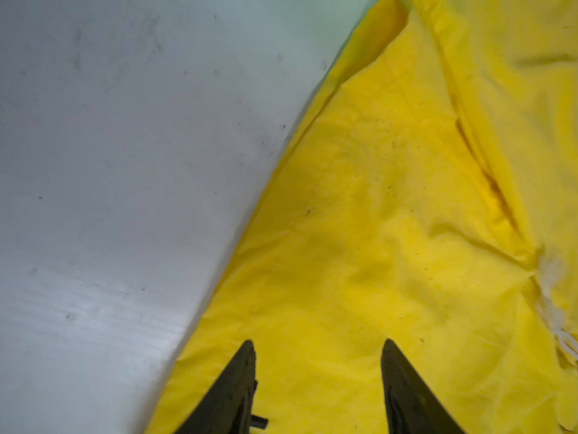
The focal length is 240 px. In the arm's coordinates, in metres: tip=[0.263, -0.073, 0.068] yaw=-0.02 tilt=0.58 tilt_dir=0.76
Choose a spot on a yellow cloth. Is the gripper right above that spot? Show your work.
Yellow cloth: at (471, 157)
Where the gripper would land: (271, 293)
Error right in the picture ≈ 0.151 m
Error up in the picture ≈ 0.083 m
Picture right, in the arm's axes = (cos(yaw), sin(yaw)) = (cos(-0.02), sin(-0.02)) = (1.000, -0.020)
Picture up, in the arm's axes = (-sin(yaw), cos(yaw)) = (0.020, 1.000)
Move = error right * picture right + error up * picture up = 0.151 * (1.000, -0.020) + 0.083 * (0.020, 1.000) = (0.153, 0.080) m
Target = tip + move = (0.263, -0.073) + (0.153, 0.080) = (0.416, 0.007) m
Length of the move = sqrt(0.153^2 + 0.080^2) = 0.173 m
Lined up (within 0.02 m)? 0.173 >= 0.02, so no
